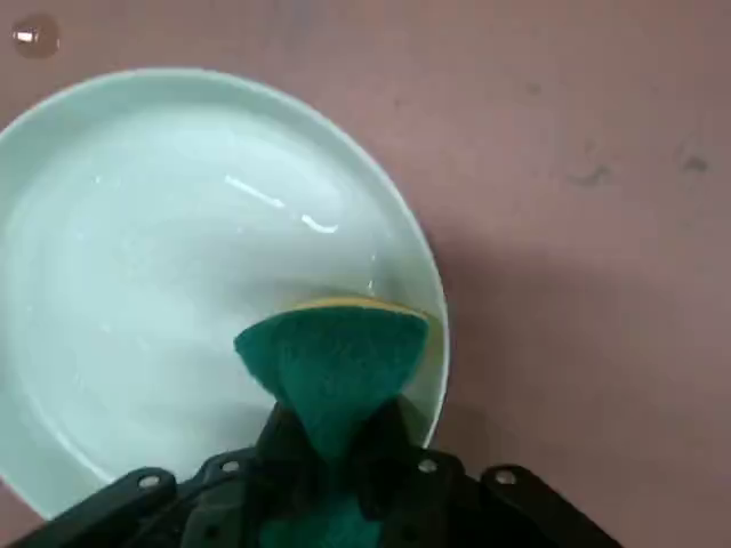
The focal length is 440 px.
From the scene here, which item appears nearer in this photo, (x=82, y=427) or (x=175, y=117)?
(x=175, y=117)

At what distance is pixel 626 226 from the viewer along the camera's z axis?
15.5 cm

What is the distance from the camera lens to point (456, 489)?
0.101 metres

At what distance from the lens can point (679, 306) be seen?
15.8 centimetres

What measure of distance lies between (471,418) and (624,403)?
0.057m

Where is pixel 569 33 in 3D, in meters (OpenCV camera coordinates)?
(0.067, -0.083, 0.147)

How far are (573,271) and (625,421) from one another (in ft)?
0.203

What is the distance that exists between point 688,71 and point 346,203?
12.2cm

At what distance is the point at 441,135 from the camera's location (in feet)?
0.510

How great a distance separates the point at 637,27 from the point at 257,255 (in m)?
0.152

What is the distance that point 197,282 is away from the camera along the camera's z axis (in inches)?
6.62

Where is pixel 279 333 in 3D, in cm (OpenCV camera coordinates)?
(-2.7, 1.6, 13.1)

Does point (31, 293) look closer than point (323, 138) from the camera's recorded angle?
No

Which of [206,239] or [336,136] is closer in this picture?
[336,136]

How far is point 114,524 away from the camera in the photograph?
8.5 centimetres

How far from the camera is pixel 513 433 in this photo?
17.0cm

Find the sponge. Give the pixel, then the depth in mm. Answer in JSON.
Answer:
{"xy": [337, 355], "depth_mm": 128}

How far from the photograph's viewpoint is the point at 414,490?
0.093 meters
